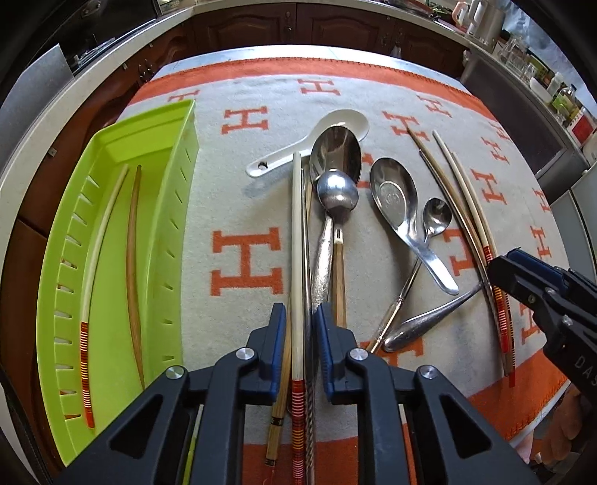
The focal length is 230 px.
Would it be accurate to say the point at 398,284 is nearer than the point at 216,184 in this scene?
Yes

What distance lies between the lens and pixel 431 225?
6.22 inches

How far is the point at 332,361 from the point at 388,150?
0.637 ft

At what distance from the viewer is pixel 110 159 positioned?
0.538ft

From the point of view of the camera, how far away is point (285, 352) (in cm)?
12.4

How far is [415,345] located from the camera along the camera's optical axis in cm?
12.9

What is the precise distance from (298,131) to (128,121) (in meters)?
0.165

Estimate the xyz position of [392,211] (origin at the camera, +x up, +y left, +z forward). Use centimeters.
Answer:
(3.1, -7.2, 16.1)

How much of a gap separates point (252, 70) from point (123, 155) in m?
0.213

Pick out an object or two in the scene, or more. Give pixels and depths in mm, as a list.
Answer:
- green tray (163, 238): 115 mm

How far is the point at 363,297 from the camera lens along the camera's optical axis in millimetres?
140

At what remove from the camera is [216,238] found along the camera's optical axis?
0.152 metres

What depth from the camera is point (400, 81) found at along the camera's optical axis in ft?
0.854

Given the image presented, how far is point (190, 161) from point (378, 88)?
0.263 meters

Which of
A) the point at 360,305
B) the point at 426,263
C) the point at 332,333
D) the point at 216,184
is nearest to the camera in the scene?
the point at 332,333

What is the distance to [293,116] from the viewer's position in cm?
20.3

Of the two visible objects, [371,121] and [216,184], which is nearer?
[216,184]

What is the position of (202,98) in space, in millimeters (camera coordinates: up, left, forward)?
(192, 116, 219)
